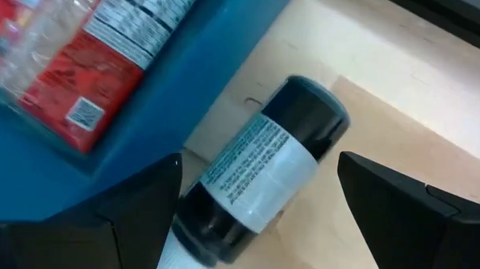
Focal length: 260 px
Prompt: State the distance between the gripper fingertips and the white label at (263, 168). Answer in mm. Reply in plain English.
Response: The straight-line distance between the gripper tips and the white label at (263, 168) is 13mm.

